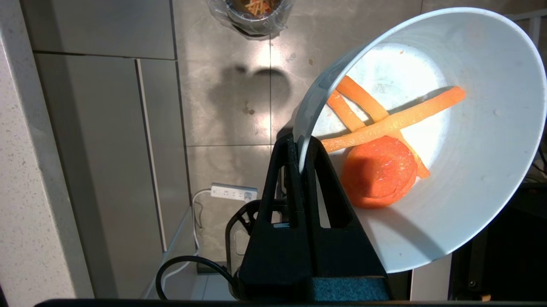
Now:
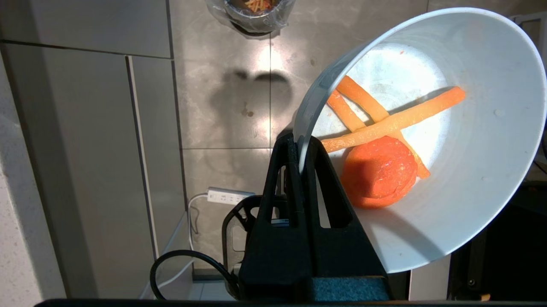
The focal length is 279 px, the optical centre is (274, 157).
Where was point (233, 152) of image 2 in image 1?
[234, 149]
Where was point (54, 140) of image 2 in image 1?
[76, 138]
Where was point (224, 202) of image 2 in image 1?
[227, 197]
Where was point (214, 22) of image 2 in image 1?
[216, 24]
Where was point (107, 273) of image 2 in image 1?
[121, 260]
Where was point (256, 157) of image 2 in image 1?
[257, 153]
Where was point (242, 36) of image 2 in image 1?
[243, 37]
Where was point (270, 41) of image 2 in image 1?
[270, 41]
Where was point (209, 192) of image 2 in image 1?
[212, 187]
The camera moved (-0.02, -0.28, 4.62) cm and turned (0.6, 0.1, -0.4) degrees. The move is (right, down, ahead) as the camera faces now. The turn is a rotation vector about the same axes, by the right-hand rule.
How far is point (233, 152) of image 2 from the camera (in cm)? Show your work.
In image 1: (234, 149)
Lens distortion: small
With the camera's turn undone = (234, 149) rotated by (-0.6, -0.1, 0.4) degrees = (234, 152)
Parallax in x = 234 − 233 = 1 px, too small to triangulate
Estimated depth ≈ 119.9 cm
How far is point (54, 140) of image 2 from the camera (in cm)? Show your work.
In image 1: (76, 138)
Lens distortion: small
With the camera's turn undone = (76, 138) rotated by (-0.6, -0.1, 0.4) degrees = (76, 140)
Parallax in x = 76 − 54 = 22 px
Pixels from centre = 76 − 274 = -198 px
Depth = (focal length × move right − pixels from centre × move ahead) ÷ parallax = (279 × (-0.02) − (-198) × 4.62) ÷ 22 = (-5.58 − (-914.76)) ÷ 22 = 909.18 ÷ 22 = 41.3 cm
